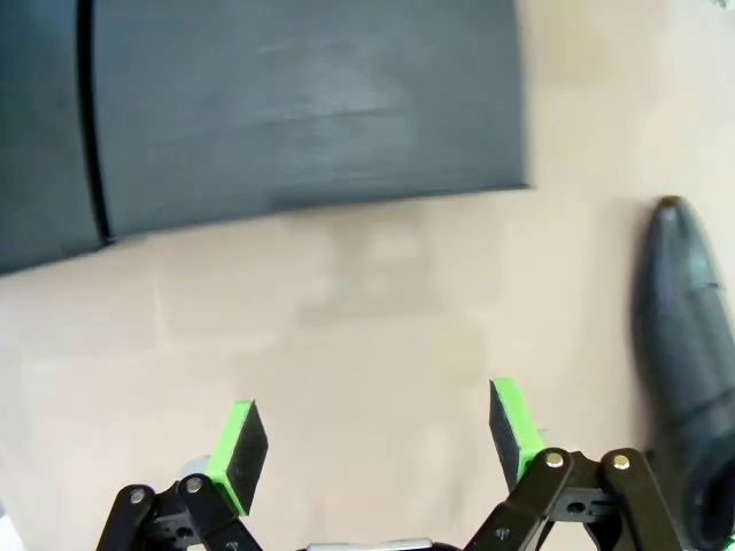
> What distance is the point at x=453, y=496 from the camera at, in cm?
I'd say 26.4 cm.
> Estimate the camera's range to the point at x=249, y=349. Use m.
0.252 m.
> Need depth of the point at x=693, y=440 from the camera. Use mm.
Roughly 202 mm from the viewpoint.
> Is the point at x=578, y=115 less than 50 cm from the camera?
yes
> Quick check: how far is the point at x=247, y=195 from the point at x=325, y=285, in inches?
Approximately 3.4 in.
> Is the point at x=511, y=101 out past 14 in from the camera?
no
